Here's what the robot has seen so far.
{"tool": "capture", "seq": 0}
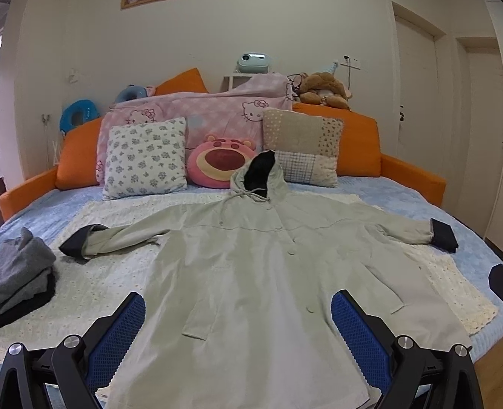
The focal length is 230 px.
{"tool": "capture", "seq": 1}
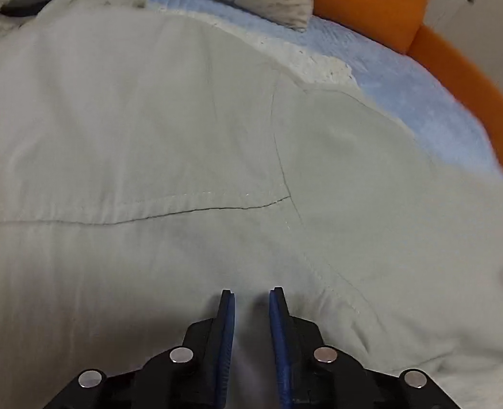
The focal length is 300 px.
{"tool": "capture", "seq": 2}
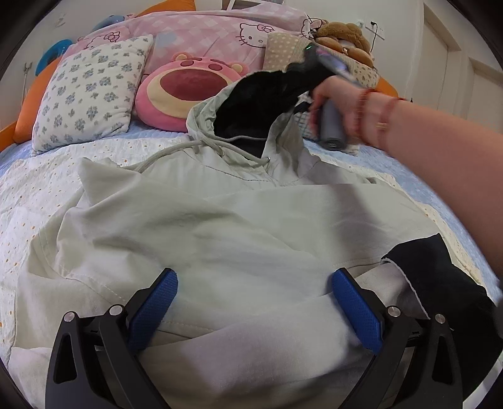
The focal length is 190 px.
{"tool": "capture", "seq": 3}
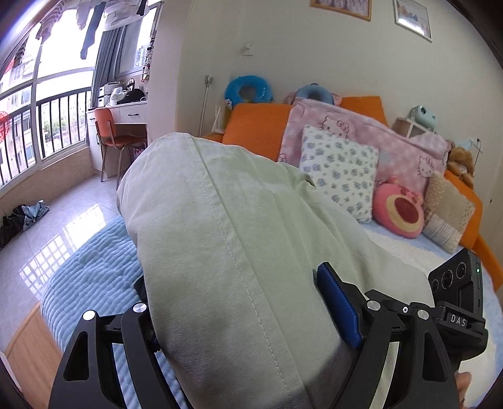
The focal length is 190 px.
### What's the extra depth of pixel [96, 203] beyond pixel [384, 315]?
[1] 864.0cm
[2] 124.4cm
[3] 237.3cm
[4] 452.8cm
[2]

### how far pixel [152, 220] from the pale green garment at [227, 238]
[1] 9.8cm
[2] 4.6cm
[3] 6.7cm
[2]

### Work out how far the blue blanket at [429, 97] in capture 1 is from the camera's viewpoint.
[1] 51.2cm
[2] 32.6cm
[1]

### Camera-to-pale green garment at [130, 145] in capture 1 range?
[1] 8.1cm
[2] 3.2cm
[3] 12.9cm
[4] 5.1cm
[3]

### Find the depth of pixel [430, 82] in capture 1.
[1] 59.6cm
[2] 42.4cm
[1]

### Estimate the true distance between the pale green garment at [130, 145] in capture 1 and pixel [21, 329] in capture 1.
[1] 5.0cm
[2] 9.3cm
[2]

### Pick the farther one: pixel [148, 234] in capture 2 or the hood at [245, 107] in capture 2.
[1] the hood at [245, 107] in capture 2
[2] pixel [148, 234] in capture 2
[1]

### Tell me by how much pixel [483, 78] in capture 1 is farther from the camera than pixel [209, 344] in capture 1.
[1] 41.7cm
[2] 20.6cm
[1]

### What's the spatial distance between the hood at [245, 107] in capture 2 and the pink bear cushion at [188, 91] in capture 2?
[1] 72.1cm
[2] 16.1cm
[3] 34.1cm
[2]

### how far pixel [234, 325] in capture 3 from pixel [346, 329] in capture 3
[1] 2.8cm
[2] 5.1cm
[2]

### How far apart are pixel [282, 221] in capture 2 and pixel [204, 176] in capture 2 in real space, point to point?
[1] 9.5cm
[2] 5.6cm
[1]

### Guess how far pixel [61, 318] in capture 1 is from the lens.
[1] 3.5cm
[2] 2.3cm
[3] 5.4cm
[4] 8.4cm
[4]

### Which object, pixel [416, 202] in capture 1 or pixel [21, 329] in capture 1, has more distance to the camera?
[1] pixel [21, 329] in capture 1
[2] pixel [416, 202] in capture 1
[2]

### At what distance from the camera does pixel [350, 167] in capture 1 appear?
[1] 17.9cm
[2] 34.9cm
[1]

